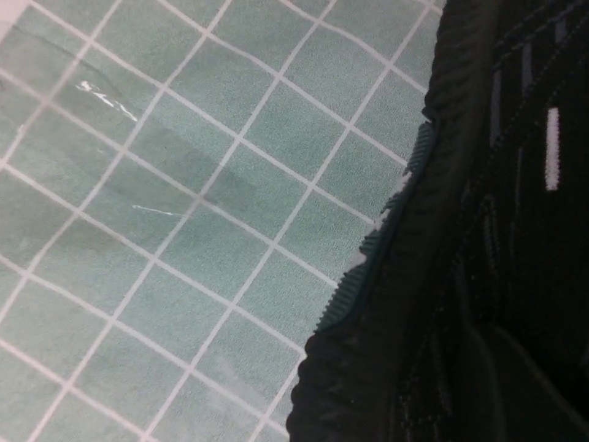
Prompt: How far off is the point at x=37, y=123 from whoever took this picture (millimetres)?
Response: It's 294 mm away.

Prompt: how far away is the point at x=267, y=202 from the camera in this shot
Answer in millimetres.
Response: 301 mm.

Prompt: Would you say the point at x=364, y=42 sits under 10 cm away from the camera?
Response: No

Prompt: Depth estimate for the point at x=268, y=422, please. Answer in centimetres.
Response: Somewhere near 29.2 cm.

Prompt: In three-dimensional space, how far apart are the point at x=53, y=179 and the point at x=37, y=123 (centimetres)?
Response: It's about 3.1 cm.

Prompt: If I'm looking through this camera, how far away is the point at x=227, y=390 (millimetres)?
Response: The depth is 291 mm.

